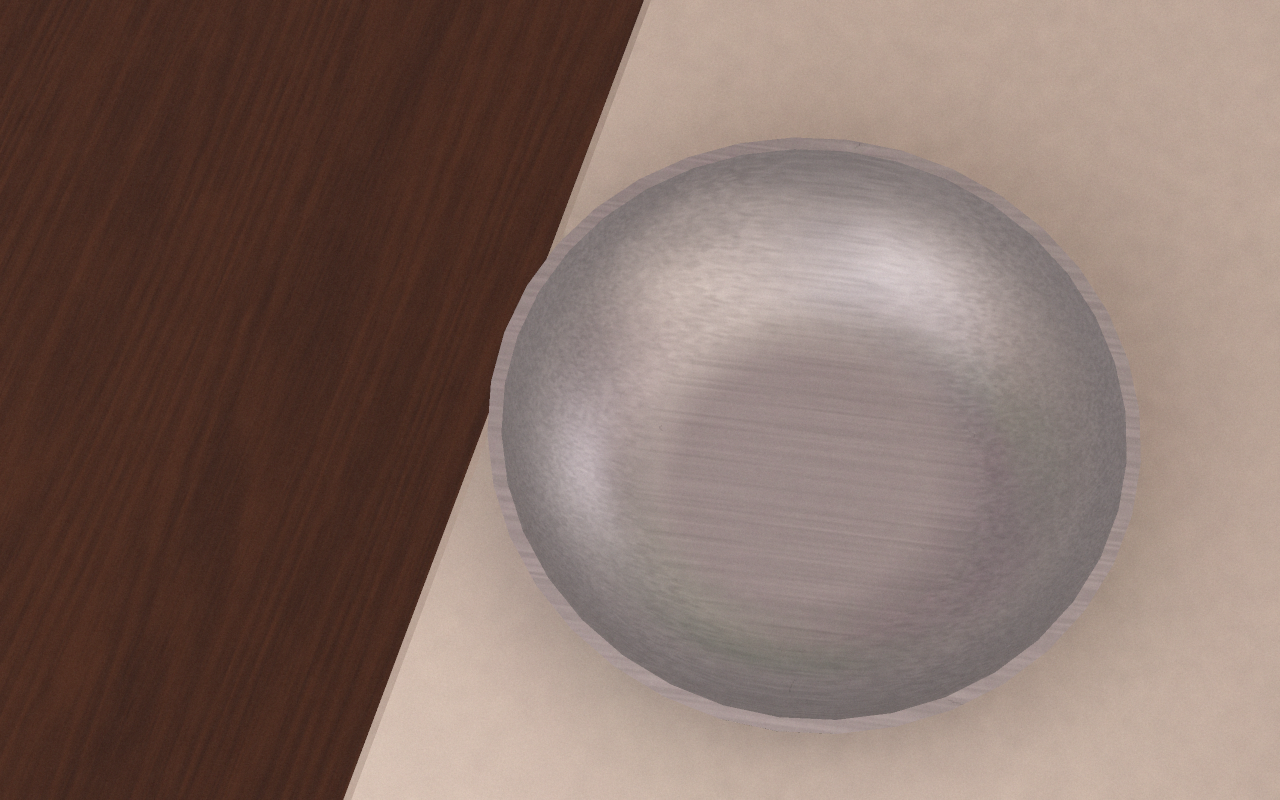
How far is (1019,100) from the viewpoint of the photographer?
2.349 feet

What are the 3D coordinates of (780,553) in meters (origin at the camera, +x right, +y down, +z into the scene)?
(0.031, 0.034, 0.663)

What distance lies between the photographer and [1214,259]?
27.51 inches

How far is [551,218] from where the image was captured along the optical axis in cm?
146.1

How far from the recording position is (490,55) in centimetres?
149.9

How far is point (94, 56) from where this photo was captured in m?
1.496

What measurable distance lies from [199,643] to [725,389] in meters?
0.731

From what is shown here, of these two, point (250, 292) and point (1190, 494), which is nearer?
point (1190, 494)

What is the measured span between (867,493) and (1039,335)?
0.170 ft

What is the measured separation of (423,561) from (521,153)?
0.219 m

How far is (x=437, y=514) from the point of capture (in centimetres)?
139.5

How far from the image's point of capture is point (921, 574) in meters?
0.661

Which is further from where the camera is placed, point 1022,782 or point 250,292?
point 250,292

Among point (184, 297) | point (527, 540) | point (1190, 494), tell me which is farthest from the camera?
point (184, 297)

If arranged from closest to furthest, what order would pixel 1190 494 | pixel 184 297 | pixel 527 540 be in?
pixel 527 540
pixel 1190 494
pixel 184 297

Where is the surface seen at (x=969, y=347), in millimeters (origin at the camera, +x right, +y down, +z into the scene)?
(74, -12, 678)

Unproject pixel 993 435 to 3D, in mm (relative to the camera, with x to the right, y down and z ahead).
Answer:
(79, 8, 672)

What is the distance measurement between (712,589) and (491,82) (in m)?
0.862

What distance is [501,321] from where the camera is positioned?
1.437 metres

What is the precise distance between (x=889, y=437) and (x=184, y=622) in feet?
2.464

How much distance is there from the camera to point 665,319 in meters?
0.680

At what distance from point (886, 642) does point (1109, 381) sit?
7.4 cm

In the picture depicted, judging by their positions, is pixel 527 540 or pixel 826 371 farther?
pixel 826 371
